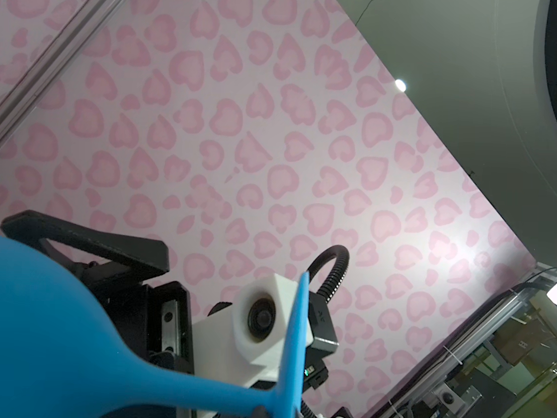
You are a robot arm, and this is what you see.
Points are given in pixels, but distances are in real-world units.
direct distance the point at (204,198)–the point at (442,384) = 69.6 centimeters
deeper object, the point at (71,10) vs the point at (442,384) = the point at (442,384)
the point at (299,124) depth value = 72.8 centimeters
depth reading for the point at (204,198) = 72.9 centimeters
the point at (430,284) depth from viewpoint = 79.2 centimeters
